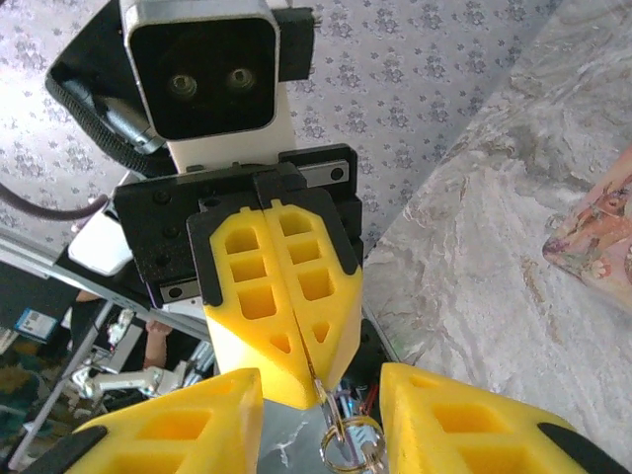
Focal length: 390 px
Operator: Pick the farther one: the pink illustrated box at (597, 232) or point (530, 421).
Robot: The pink illustrated box at (597, 232).
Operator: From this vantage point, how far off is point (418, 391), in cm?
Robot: Approximately 7.4 cm.
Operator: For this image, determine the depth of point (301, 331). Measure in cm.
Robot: Approximately 11.0 cm.
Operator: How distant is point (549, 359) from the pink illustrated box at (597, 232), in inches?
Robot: Approximately 5.7 in.
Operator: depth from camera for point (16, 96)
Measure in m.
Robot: Approximately 0.639 m.
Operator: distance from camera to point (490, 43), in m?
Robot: Approximately 0.750 m.
